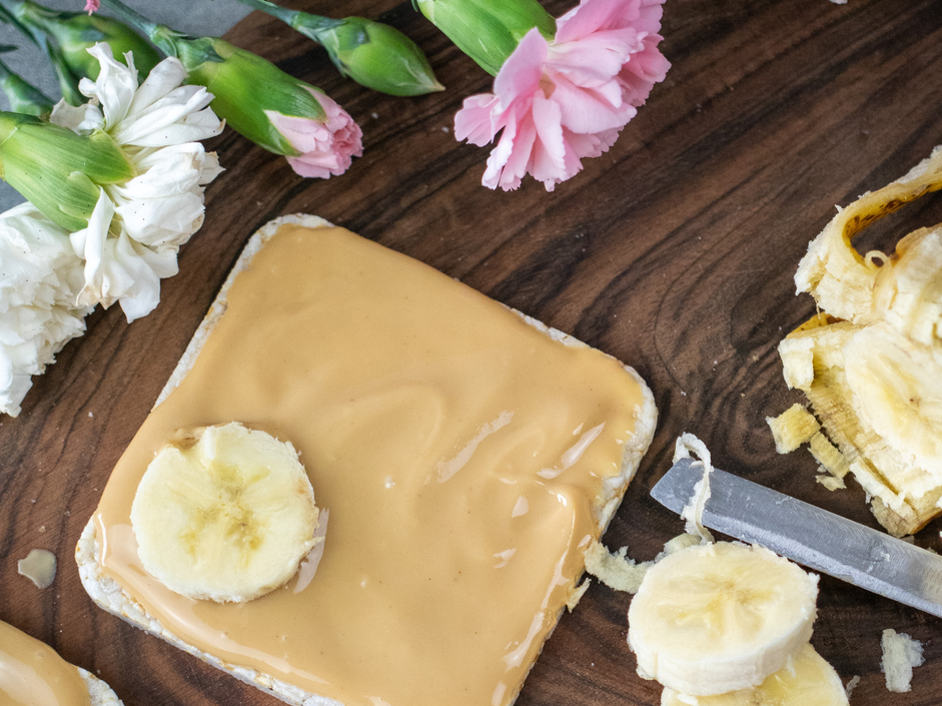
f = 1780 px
The real-world length of the white carnation flower at (x=154, y=186) comes to approximately 4.2 cm.
